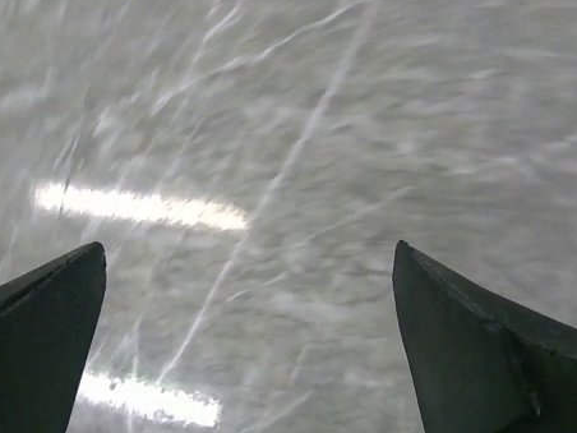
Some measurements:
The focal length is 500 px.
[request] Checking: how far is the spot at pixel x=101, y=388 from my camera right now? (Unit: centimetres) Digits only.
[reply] 35.0
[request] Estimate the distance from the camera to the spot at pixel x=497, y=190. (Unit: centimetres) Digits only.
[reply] 35.4
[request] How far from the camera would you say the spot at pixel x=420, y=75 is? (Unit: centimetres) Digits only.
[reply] 37.1
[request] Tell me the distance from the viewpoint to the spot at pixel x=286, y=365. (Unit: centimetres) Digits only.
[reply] 34.4
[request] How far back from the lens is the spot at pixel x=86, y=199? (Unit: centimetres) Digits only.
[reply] 37.3
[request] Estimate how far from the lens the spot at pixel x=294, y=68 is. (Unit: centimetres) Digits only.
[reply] 37.8
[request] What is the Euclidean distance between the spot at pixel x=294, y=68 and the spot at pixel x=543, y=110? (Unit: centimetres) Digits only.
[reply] 18.1
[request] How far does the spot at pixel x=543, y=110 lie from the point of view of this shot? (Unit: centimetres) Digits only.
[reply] 36.1
